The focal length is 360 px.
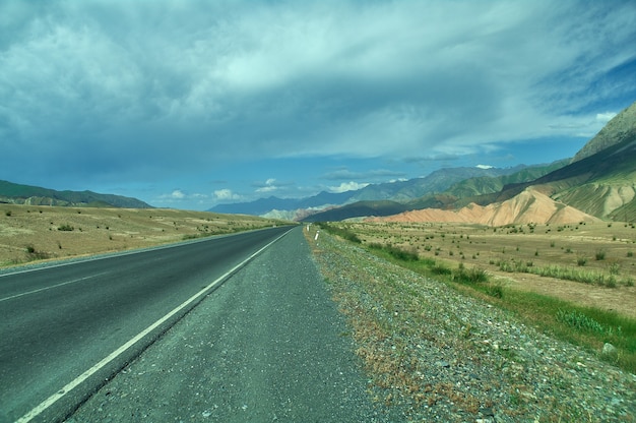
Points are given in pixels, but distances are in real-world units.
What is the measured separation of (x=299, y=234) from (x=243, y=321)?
40920mm

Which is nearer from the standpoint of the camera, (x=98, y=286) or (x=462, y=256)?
(x=98, y=286)

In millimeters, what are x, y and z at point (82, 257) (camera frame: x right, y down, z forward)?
(-14214, 2794, 21672)

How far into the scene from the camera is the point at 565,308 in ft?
38.2

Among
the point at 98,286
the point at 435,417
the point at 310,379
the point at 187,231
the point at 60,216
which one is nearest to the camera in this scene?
the point at 435,417

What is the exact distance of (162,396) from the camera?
4395 mm

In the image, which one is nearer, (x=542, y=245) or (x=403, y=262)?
(x=403, y=262)

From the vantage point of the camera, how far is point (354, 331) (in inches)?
270

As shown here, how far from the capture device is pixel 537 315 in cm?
1028

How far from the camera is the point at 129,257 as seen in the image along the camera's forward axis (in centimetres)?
2097

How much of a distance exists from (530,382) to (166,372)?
16.7ft

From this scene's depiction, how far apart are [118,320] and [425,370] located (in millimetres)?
6243

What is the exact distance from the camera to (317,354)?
576 centimetres

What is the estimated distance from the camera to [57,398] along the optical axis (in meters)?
4.28

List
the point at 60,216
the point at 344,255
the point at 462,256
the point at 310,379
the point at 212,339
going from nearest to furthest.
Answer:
the point at 310,379
the point at 212,339
the point at 344,255
the point at 462,256
the point at 60,216

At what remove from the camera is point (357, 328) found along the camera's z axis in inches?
277

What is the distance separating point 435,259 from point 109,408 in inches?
1076

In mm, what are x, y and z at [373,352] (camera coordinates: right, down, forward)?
(890, 2262, 5766)

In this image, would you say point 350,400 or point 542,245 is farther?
point 542,245

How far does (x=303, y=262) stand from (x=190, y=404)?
45.1 feet

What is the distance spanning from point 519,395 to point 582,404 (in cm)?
72

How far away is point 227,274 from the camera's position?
47.0ft

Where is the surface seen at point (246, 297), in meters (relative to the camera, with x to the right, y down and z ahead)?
(-2.01, 2.41, 10.08)
